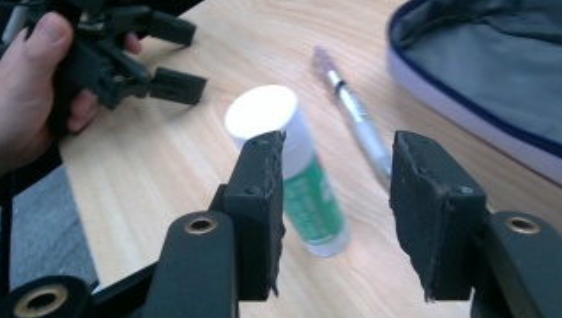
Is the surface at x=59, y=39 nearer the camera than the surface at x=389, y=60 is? no
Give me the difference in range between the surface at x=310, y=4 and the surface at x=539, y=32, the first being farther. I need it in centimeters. ~13.3 centimetres
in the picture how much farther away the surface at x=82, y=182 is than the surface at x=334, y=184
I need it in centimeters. ~8.1 centimetres
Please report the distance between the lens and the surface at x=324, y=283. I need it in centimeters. ~18.8 centimetres
